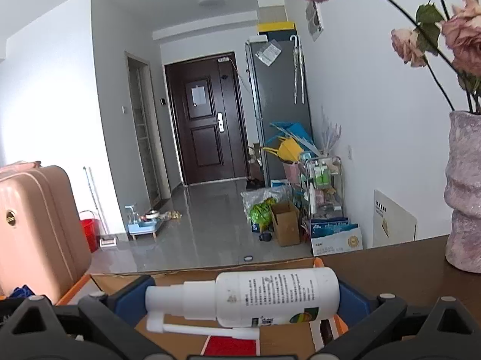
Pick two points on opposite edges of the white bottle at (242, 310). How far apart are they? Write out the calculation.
Real span ~ 3.0 cm
Edge pixels: (240, 271), (244, 338)
Apparent span = sqrt((244 - 240)**2 + (338 - 271)**2) = 67 px
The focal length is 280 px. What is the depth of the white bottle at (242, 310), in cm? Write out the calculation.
Distance from the camera = focal length * real span / apparent span = 280 * 3.0 / 67 = 12.5 cm
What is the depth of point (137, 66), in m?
3.320
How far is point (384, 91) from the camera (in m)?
1.005
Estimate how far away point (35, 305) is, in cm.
6.8
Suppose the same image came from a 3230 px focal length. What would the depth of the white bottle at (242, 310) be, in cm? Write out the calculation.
Distance from the camera = focal length * real span / apparent span = 3230 * 3.0 / 67 = 144.6 cm
